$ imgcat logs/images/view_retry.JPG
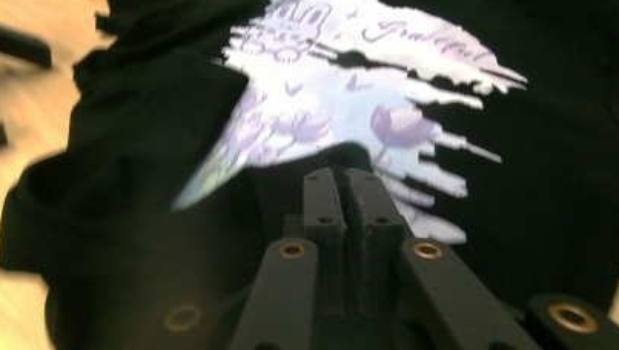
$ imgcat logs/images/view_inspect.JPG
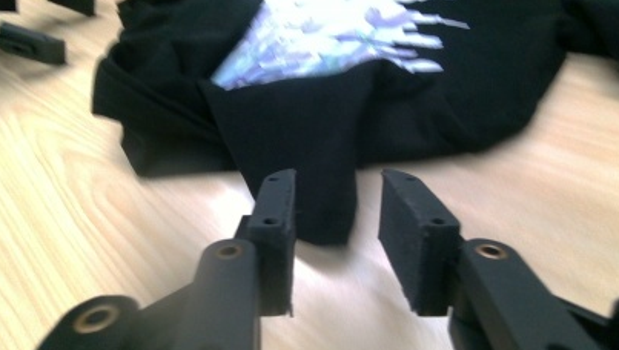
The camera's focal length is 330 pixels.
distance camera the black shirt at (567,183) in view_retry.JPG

The camera is 15.1 centimetres from the black shirt at (567,183) in view_retry.JPG.

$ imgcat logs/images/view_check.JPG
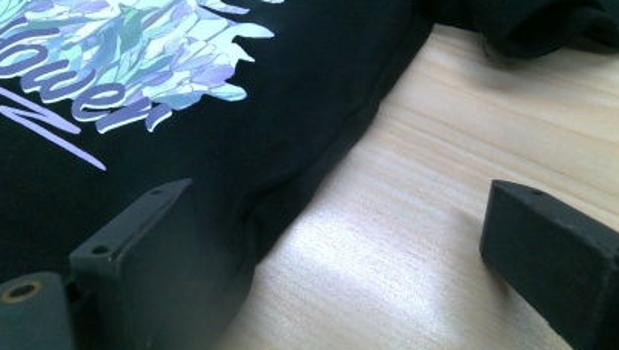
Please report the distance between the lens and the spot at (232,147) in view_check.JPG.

It's roughly 11.2 centimetres from the lens.

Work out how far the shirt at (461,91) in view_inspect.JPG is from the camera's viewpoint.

17.5 centimetres or so.

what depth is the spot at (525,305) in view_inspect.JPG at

I'd say 5.2 centimetres.

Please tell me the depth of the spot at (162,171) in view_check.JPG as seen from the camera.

10.8 centimetres.

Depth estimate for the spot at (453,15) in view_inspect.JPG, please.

Around 21.9 centimetres.

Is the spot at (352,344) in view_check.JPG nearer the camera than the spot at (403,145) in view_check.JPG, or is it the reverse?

It's the spot at (352,344) in view_check.JPG.

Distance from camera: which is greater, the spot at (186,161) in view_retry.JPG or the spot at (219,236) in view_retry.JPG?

The spot at (186,161) in view_retry.JPG is the farther one.

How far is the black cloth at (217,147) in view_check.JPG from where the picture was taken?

Its depth is about 11.2 centimetres.

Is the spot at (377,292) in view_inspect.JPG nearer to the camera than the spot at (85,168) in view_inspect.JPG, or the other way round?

The spot at (377,292) in view_inspect.JPG is closest.

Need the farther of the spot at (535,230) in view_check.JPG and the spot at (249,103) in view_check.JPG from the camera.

The spot at (249,103) in view_check.JPG sits farther back.

